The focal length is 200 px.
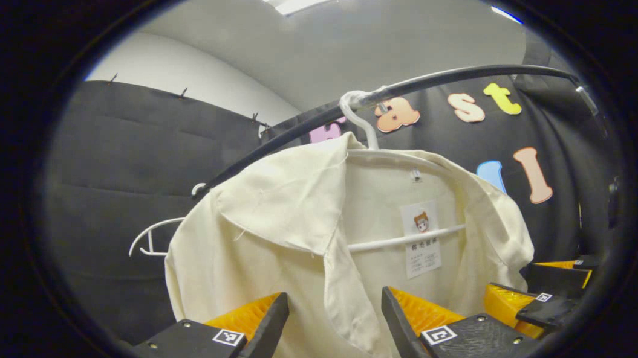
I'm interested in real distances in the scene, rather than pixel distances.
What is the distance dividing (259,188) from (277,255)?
0.192ft

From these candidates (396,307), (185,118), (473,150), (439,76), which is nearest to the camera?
(396,307)

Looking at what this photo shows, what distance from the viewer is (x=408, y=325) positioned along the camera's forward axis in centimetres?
7.1

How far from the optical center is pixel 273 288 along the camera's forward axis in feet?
0.40

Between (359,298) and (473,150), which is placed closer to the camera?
(359,298)

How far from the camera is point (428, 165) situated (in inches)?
7.73

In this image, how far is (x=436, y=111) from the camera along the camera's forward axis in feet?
2.52

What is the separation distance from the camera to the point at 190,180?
0.79 metres

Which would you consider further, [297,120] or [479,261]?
[297,120]

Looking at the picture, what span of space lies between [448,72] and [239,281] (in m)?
0.32

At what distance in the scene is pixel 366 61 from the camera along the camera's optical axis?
197.7 centimetres

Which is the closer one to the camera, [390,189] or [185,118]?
[390,189]

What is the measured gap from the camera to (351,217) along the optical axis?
17.2cm

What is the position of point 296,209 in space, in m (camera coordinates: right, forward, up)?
(-0.015, 0.128, -0.023)

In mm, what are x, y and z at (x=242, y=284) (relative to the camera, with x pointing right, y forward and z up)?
(-59, 115, -87)

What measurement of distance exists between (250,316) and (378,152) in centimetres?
19.9

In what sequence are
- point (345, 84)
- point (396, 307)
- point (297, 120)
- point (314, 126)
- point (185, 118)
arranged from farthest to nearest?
point (345, 84), point (297, 120), point (185, 118), point (314, 126), point (396, 307)

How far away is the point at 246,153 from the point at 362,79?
6.670 ft

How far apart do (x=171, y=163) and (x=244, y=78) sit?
186.9 centimetres

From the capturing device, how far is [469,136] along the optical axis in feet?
2.07

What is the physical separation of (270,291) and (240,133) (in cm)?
130.4

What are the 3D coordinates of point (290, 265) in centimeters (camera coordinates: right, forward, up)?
(-2.2, 13.0, -7.3)

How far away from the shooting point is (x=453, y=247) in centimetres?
17.9
